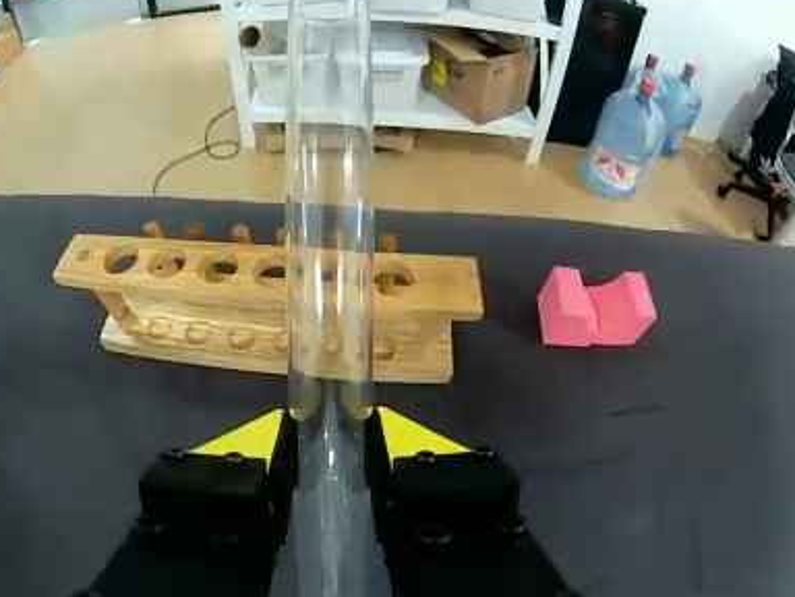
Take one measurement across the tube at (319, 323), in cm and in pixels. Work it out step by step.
Actual size ≈ 2.0 cm
Edge pixels: (287, 324), (370, 323)
Size in pixels = √((370 - 287)² + (324 - 323)²) = 83 px
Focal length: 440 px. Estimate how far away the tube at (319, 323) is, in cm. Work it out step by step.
Distance from the camera = focal length × actual size / size in pixels = 440 × 2.0 / 83 = 10.6 cm
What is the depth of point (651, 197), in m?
1.509
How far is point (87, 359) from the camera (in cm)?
27.3
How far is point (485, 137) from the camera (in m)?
1.716
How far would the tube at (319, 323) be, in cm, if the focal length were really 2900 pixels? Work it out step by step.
Distance from the camera = focal length × actual size / size in pixels = 2900 × 2.0 / 83 = 69.9 cm
